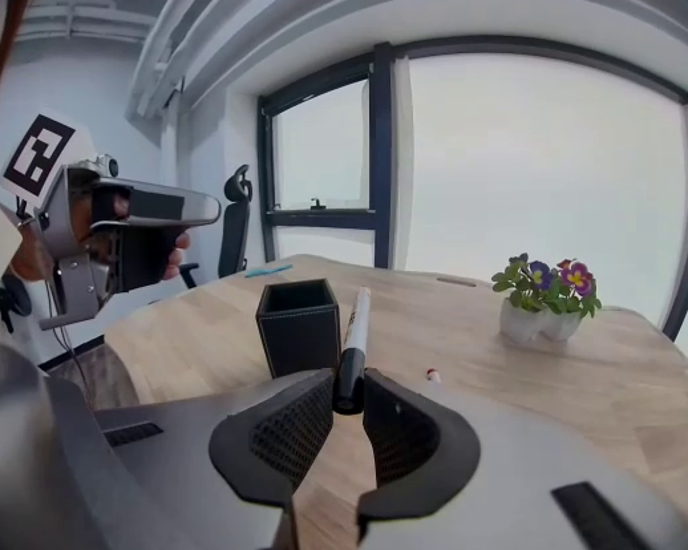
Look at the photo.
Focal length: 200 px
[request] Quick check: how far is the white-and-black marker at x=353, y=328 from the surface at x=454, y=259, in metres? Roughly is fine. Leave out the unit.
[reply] 0.90
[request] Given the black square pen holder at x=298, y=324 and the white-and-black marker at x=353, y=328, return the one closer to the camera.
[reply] white-and-black marker
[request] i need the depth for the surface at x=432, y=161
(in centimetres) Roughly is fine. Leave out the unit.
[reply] 79
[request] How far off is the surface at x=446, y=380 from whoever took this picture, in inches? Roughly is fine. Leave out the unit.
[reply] 9
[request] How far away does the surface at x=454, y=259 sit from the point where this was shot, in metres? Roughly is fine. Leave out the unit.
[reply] 0.87
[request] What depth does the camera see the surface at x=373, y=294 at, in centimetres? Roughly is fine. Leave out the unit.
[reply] 50
